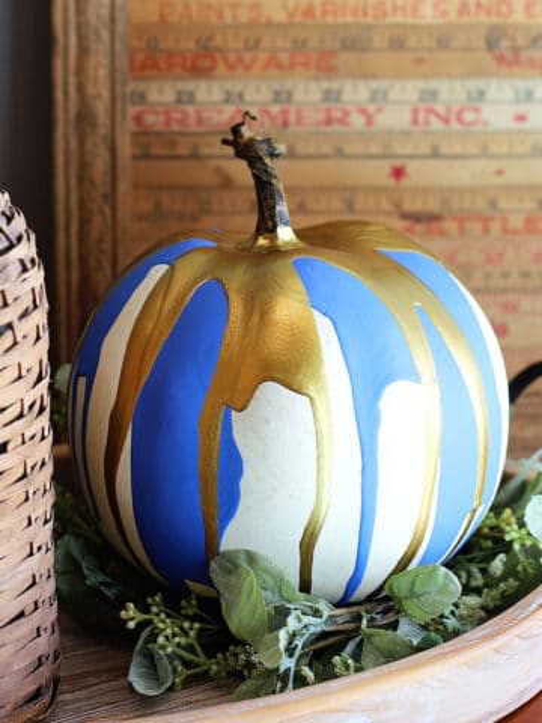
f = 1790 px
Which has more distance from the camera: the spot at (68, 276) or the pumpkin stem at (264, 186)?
spot at (68, 276)
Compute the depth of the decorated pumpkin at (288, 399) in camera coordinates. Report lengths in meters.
0.74
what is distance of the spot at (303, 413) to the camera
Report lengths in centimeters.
74
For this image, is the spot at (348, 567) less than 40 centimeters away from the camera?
No.
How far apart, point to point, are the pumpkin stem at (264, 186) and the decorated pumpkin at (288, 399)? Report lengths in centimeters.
11
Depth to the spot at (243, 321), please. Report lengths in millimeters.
754
